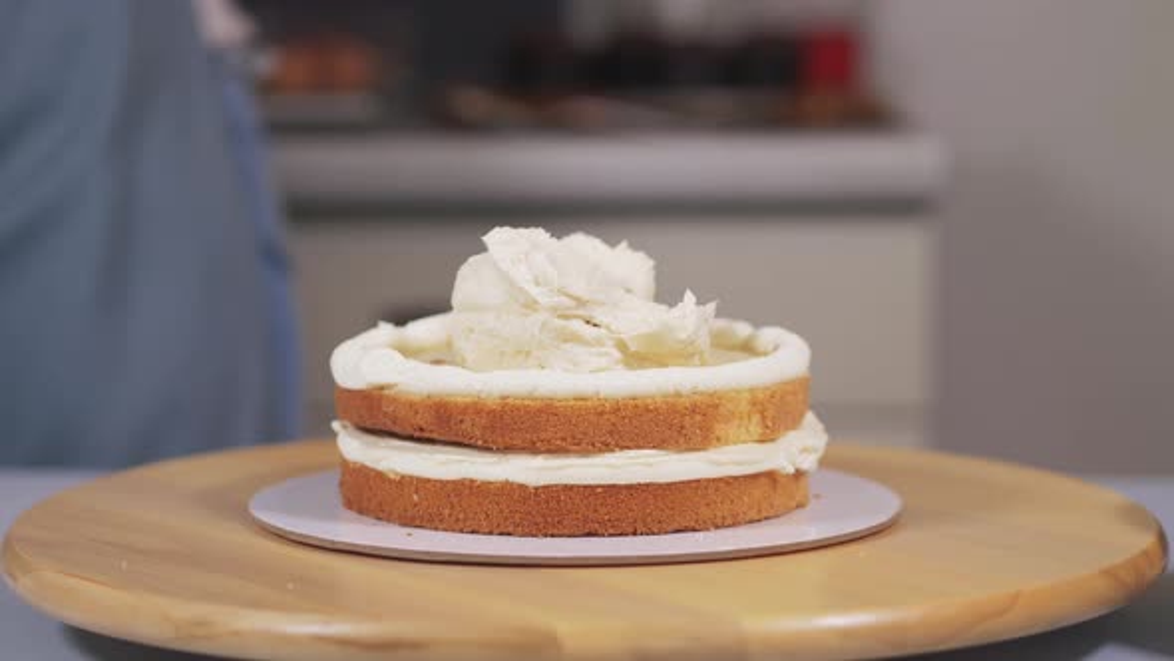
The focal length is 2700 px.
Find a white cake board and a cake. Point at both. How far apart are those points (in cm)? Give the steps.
White cake board: pixel (769, 536), depth ≈ 101.2 cm
Cake: pixel (574, 403), depth ≈ 104.2 cm
Offset across the image ≈ 8.8 cm
Depth offset = 104.2 - 101.2 = 3.0 cm
Straight-line distance = sqrt(offset across the image^2 + depth offset^2) = sqrt(8.8^2 + 3.0^2) = 9.3 cm
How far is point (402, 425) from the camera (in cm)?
108.3
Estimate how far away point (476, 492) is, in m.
1.047
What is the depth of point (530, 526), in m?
1.042
